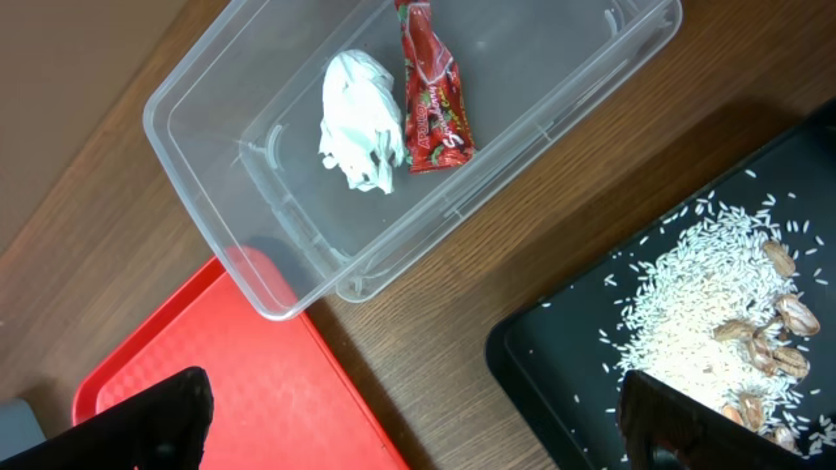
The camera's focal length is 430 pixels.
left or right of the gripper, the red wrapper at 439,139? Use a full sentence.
Relative to the gripper, the red wrapper at 439,139 is on the right.
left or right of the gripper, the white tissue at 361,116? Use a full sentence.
Relative to the gripper, the white tissue at 361,116 is on the left.
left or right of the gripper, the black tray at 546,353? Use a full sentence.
Relative to the gripper, the black tray at 546,353 is on the right.
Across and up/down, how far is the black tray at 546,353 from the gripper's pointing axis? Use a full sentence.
To line the gripper up with the black tray at 546,353 in its own frame, it should move 9.5cm right and 13.4cm down.
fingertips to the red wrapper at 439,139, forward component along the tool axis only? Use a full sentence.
Looking down the gripper's axis, the fingertips are behind the red wrapper at 439,139 by 24.1cm.
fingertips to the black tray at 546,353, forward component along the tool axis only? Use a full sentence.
The approach-axis offset between the TCP and the black tray at 546,353 is 17.1cm.
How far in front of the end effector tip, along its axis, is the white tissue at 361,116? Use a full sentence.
Only counting the approach direction, the white tissue at 361,116 is forward of the fingertip plane by 25.5cm.
